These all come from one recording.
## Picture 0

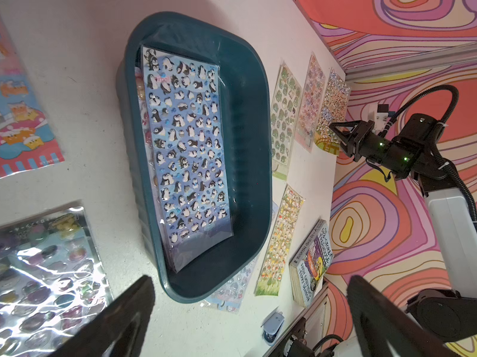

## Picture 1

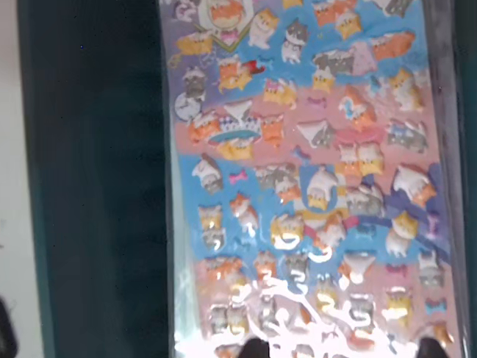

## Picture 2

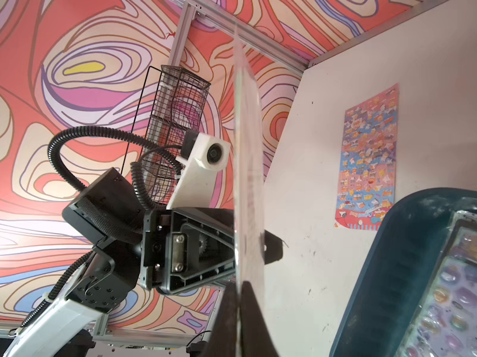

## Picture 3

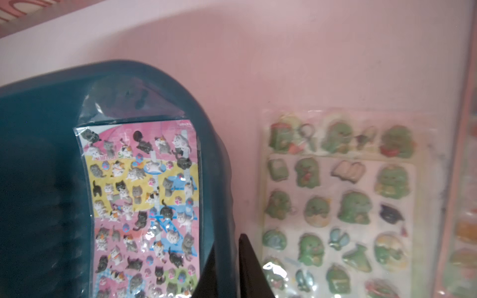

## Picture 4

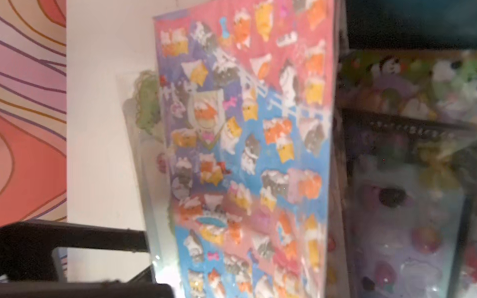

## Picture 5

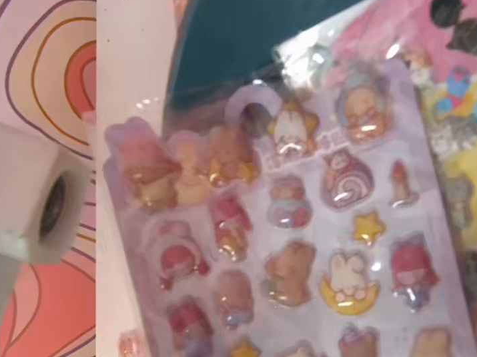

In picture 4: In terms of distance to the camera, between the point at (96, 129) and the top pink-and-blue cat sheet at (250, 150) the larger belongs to the point at (96, 129).
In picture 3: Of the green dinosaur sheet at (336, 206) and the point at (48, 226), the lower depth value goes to the green dinosaur sheet at (336, 206).
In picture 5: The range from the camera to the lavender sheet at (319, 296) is 12.4 cm.
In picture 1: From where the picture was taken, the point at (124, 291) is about 21.6 cm away.
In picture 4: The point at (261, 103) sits 12.1 cm from the camera.
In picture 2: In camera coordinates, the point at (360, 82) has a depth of 39.8 cm.
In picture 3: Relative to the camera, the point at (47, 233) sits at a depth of 13.1 cm.
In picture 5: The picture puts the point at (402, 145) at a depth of 12.0 cm.
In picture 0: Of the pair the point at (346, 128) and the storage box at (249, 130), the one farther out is the point at (346, 128).
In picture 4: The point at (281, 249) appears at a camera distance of 12.1 cm.
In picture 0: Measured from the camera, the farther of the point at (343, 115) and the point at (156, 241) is the point at (343, 115).
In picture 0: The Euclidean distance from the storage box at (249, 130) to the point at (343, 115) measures 53.7 cm.
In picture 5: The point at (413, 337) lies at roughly 12.1 cm from the camera.
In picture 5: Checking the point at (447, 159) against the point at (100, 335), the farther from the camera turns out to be the point at (100, 335).
